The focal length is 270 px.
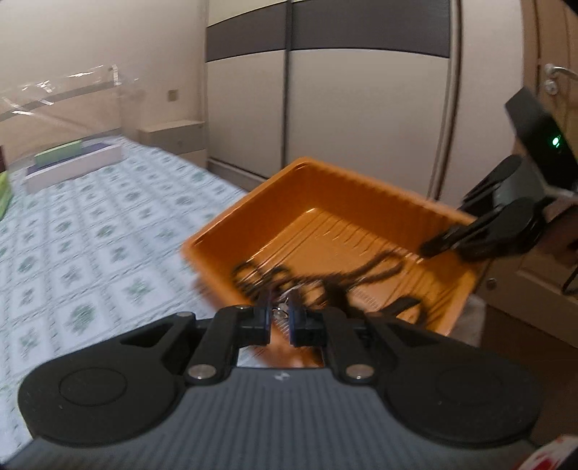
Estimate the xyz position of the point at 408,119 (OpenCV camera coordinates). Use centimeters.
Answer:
(53.2, -46.2, 97.8)

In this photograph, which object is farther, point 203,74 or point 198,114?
point 198,114

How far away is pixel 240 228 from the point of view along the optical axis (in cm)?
32.8

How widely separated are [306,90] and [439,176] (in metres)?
0.79

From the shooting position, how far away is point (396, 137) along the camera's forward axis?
41.42 inches

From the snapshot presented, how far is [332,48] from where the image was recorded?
3.536 ft

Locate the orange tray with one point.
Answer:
(325,202)

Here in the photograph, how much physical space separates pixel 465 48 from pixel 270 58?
42.15 inches

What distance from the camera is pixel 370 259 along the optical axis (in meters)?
0.29

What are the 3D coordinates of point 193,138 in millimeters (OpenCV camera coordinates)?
(-607, -622, 1717)

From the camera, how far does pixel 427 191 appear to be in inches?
40.66

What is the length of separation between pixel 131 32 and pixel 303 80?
1.31 metres

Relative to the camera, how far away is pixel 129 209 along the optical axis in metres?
0.48

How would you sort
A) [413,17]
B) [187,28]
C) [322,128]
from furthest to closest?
[187,28] > [322,128] > [413,17]

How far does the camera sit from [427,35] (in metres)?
0.75

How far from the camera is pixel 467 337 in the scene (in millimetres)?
226

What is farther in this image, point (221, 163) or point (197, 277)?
point (221, 163)

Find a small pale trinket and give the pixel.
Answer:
(281, 310)

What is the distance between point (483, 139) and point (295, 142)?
991mm
